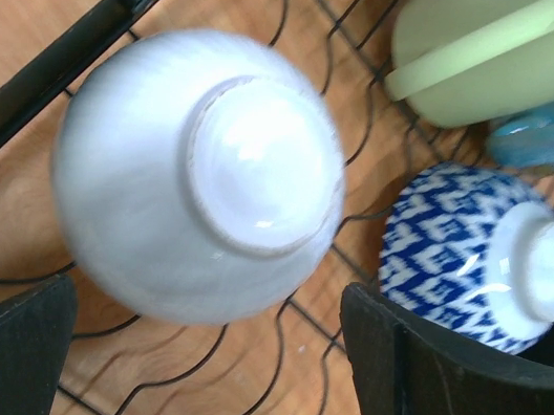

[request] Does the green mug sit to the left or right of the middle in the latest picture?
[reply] right
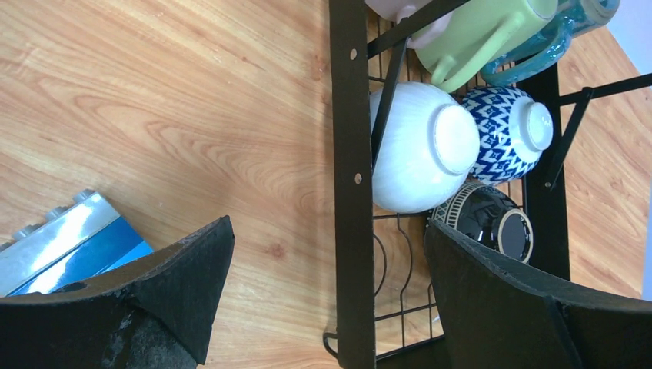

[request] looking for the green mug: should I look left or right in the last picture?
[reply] right
